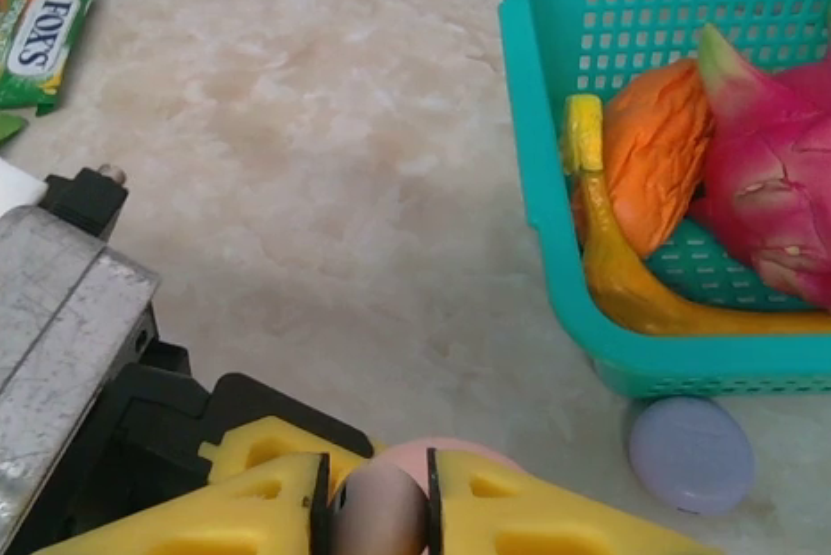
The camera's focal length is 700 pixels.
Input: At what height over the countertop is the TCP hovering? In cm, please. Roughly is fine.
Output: Around 22 cm.
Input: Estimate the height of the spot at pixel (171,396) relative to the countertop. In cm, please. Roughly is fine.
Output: Around 18 cm.
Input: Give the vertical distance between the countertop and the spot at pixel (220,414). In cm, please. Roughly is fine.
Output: Around 18 cm.
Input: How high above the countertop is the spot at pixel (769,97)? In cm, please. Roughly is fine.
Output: Around 9 cm.
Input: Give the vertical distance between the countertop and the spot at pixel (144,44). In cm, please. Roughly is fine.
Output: Around 0 cm.
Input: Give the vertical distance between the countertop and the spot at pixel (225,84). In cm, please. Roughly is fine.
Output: Around 0 cm.
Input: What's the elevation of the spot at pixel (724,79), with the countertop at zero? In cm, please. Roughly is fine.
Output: Around 9 cm.
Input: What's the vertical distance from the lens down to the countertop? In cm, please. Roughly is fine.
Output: Around 32 cm.
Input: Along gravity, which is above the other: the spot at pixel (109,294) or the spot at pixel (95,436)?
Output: The spot at pixel (109,294).
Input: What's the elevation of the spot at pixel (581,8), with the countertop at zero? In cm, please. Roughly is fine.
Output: Around 7 cm.
